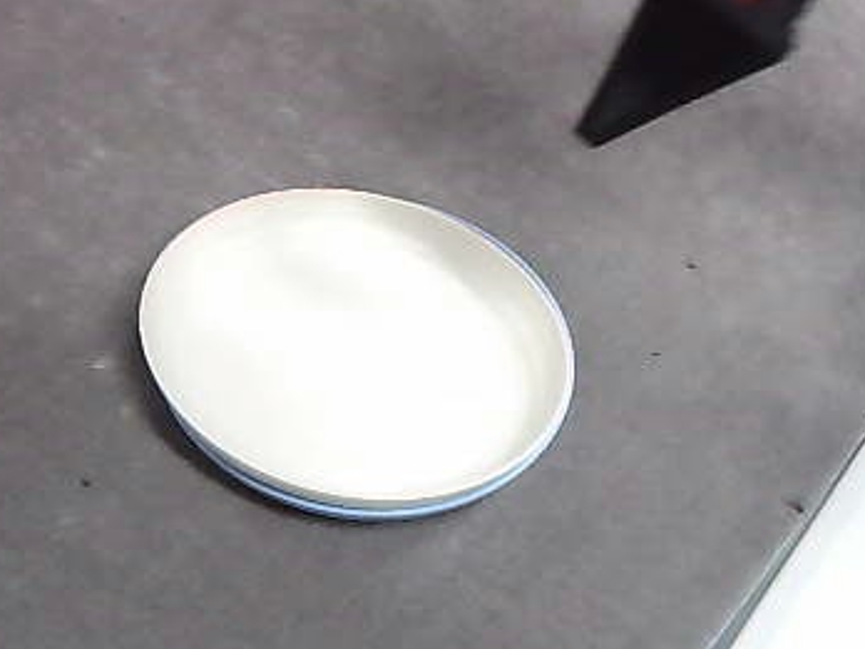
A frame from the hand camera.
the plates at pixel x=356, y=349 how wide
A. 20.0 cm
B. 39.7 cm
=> A.
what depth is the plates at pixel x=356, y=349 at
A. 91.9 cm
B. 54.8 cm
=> B.
